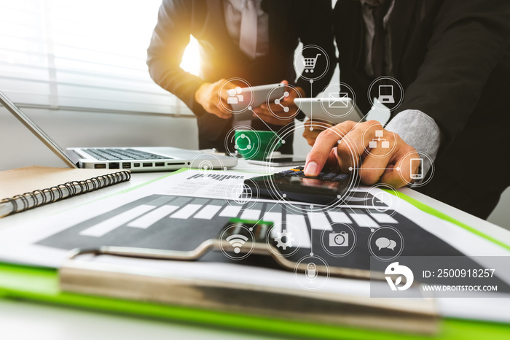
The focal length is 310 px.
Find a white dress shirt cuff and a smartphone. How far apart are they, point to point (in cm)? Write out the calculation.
White dress shirt cuff: pixel (417, 132), depth: about 44.7 cm
Smartphone: pixel (280, 161), depth: about 65.1 cm
Offset across the image: about 18.5 cm
Depth offset = 65.1 - 44.7 = 20.4 cm
Distance = sqrt(offset across the image^2 + depth offset^2) = sqrt(18.5^2 + 20.4^2) = 27.5 cm
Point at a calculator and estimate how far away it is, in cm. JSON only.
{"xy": [301, 186], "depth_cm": 33.5}
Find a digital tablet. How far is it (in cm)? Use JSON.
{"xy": [330, 109], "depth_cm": 51.2}
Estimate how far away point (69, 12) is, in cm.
79.9
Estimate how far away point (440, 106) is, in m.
0.46
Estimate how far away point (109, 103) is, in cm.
87.1
